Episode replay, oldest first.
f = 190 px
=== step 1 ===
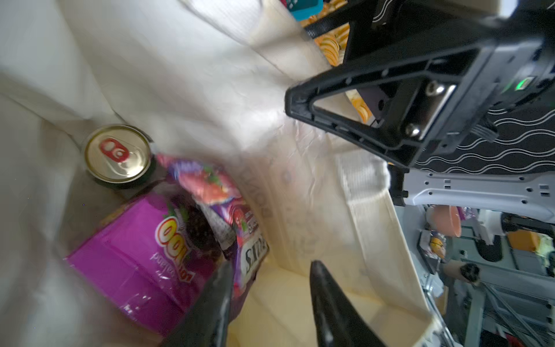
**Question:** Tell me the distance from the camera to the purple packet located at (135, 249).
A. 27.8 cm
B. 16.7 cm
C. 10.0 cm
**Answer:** B.

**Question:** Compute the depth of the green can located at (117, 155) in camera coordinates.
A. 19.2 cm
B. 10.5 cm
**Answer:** A.

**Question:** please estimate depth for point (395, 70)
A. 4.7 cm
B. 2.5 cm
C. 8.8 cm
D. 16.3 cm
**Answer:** C.

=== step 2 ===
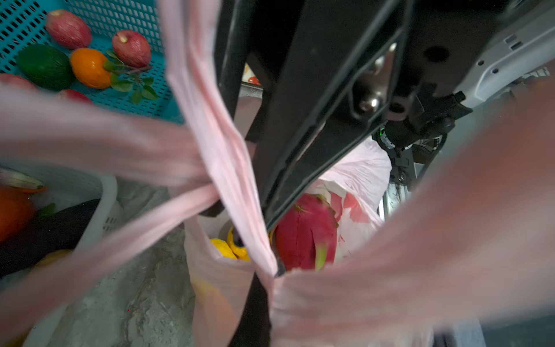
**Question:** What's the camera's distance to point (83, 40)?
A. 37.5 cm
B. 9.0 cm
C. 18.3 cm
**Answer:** A.

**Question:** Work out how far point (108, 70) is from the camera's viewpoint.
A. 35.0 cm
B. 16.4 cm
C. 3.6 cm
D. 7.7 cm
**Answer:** A.

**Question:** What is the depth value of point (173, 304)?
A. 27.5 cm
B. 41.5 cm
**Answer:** A.

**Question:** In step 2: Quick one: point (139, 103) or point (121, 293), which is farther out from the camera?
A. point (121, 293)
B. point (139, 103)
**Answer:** B.

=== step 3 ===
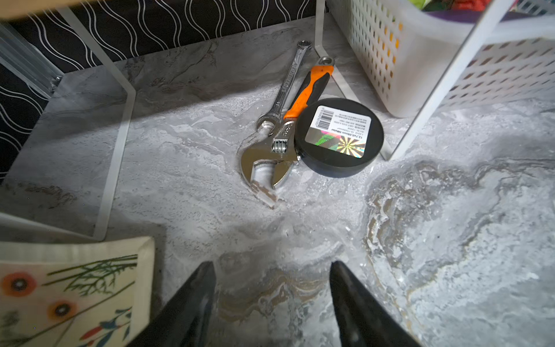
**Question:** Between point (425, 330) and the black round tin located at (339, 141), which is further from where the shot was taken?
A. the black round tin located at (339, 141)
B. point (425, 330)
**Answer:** A.

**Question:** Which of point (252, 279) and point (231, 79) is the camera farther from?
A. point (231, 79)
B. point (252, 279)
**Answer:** A.

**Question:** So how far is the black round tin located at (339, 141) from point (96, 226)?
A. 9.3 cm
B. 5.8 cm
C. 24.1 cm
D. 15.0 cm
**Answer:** C.

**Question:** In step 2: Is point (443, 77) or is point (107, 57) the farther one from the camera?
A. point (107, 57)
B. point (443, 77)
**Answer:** A.

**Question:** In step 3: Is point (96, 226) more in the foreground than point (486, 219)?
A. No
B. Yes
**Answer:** A.

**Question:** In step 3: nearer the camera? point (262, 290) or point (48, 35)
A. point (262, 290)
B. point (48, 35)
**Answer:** A.

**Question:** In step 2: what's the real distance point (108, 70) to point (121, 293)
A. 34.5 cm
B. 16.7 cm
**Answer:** A.

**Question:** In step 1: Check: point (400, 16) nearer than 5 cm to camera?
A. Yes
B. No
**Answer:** B.

